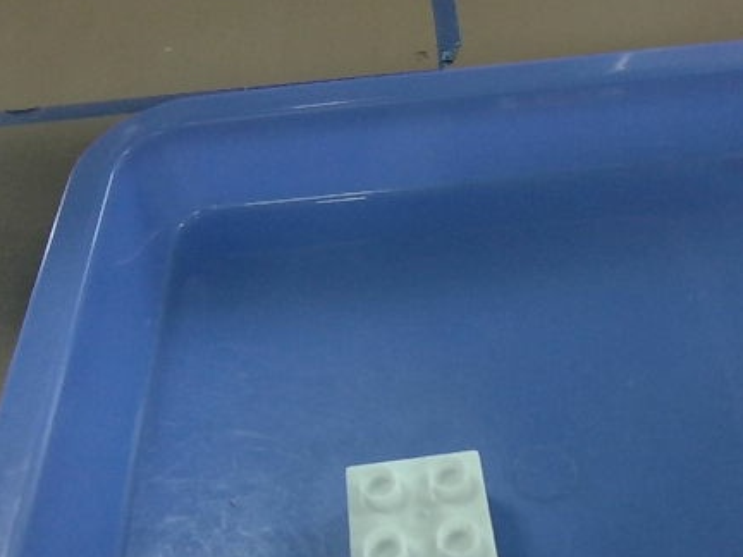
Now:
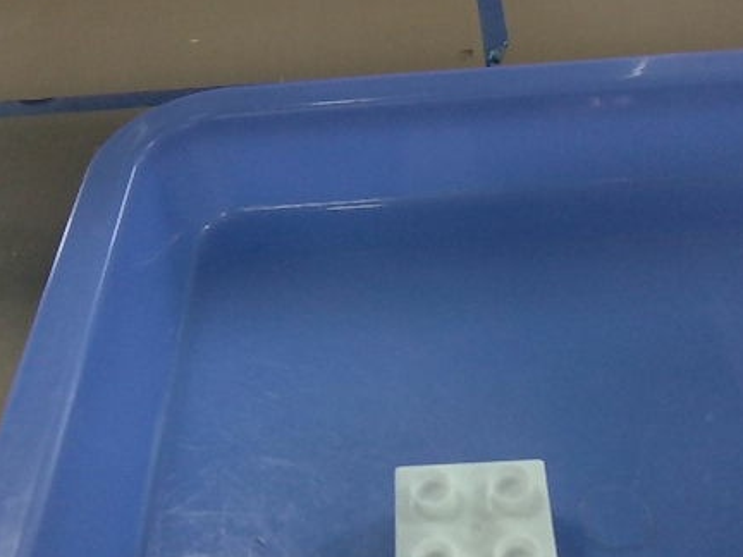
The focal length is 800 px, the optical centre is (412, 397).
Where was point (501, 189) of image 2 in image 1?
[450, 183]
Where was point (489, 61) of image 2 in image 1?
[442, 61]
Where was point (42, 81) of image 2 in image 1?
[27, 92]
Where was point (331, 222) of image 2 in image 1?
[295, 217]
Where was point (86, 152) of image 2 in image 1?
[70, 158]
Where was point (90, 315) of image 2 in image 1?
[75, 308]
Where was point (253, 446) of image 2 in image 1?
[226, 421]
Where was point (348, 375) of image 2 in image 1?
[310, 356]
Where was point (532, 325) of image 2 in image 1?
[476, 306]
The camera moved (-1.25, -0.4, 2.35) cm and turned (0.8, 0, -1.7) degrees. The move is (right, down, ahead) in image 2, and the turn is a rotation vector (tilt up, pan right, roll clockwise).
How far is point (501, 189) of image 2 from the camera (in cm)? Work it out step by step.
In image 1: (450, 183)
Lens distortion: small
Corrected for the turn = (450, 183) rotated by (-0.8, 0, 1.7) degrees = (456, 196)
Disparity in x = 456 - 501 = -45 px
Pixels from centre = 456 - 412 = 44 px
Depth = (focal length · move right - pixels from centre · move ahead) / disparity = (800 · (-1.25) - 44 · 2.35) / (-45) = (-1000 - 103.4) / (-45) = -1103.4 / (-45) = 24.5 cm
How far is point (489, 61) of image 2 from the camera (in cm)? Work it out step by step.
In image 1: (442, 61)
Lens distortion: small
Corrected for the turn = (442, 61) rotated by (-0.8, 0, 1.7) degrees = (452, 75)
Disparity in x = 452 - 489 = -37 px
Pixels from centre = 452 - 412 = 40 px
Depth = (focal length · move right - pixels from centre · move ahead) / disparity = (800 · (-1.25) - 40 · 2.35) / (-37) = (-1000 - 94) / (-37) = -1094 / (-37) = 29.6 cm
